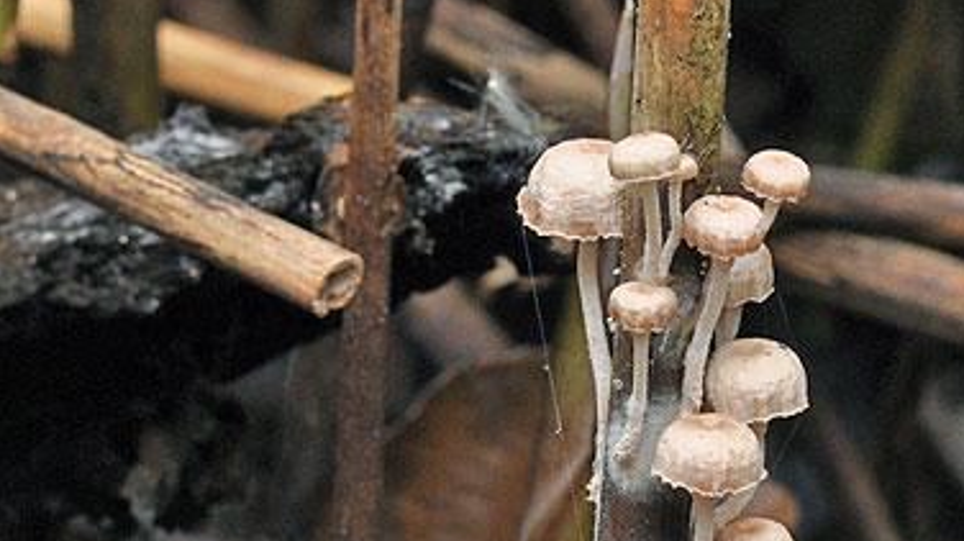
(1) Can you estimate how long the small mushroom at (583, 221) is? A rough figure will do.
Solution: 3 cm
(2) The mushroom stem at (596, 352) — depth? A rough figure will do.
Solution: 22 cm
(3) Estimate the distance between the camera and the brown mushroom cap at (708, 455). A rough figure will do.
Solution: 21 cm
